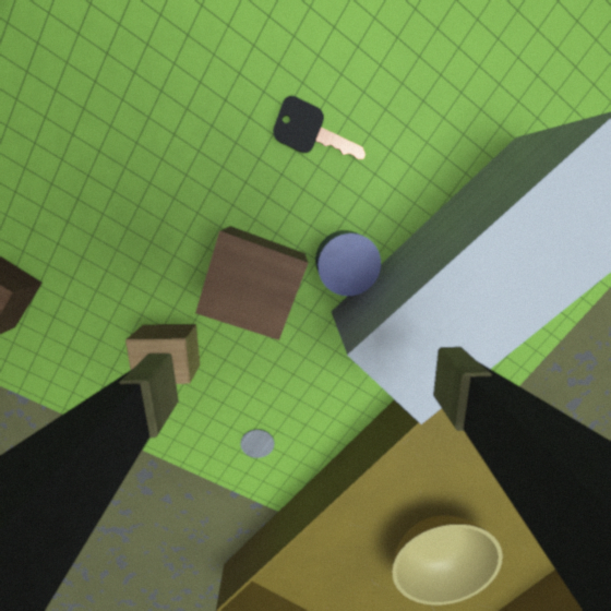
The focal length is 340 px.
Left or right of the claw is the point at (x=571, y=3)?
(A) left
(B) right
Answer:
(B)
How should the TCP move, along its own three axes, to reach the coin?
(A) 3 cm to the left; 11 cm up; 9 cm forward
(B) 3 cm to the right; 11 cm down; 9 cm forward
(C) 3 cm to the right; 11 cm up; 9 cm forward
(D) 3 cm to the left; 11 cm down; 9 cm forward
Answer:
(D)
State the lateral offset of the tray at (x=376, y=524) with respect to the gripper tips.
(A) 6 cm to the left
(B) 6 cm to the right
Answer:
(B)
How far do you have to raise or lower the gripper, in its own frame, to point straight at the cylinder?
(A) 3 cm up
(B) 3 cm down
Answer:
(A)
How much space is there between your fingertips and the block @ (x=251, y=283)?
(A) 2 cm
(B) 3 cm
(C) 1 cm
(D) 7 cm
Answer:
(D)
